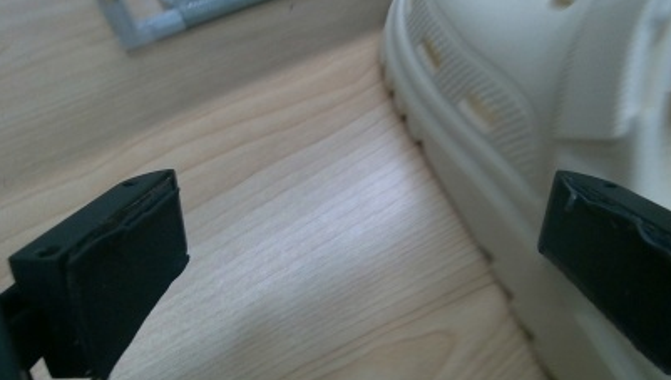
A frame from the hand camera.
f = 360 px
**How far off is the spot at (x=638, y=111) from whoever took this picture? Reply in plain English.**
The spot at (x=638, y=111) lies at roughly 85 millimeters from the camera.

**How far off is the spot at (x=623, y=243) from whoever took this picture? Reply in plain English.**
The spot at (x=623, y=243) lies at roughly 64 millimeters from the camera.

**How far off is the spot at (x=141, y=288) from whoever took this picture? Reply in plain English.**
The spot at (x=141, y=288) lies at roughly 72 millimeters from the camera.

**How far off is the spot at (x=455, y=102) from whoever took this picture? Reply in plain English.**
The spot at (x=455, y=102) lies at roughly 146 millimeters from the camera.

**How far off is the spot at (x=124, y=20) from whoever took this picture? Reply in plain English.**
The spot at (x=124, y=20) lies at roughly 206 millimeters from the camera.

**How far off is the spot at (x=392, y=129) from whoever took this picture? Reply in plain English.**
The spot at (x=392, y=129) lies at roughly 180 millimeters from the camera.

